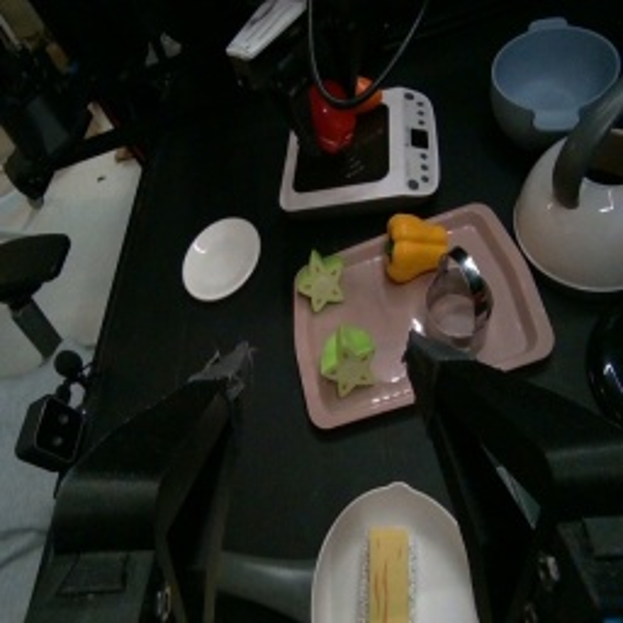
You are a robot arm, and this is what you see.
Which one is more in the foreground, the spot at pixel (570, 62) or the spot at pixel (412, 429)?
the spot at pixel (412, 429)
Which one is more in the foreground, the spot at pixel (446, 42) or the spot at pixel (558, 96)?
the spot at pixel (558, 96)
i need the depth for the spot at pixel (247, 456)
roughly 37.8 cm
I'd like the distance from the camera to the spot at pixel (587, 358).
roughly 33.5 cm
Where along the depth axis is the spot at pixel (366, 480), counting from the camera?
roughly 33.8 cm
